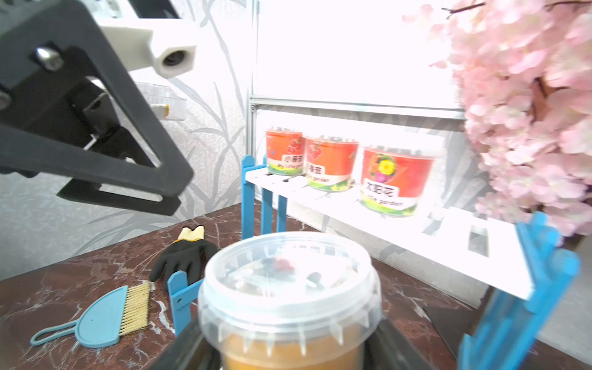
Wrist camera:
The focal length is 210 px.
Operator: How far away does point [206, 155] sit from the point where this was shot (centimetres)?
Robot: 77.7 cm.
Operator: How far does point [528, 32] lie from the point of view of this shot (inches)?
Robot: 8.6 in.
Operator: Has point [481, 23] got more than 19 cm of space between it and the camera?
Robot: Yep.
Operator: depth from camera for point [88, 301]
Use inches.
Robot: 15.9 in.
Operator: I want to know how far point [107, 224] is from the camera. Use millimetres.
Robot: 604 mm.
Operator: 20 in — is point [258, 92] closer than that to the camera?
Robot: Nope.
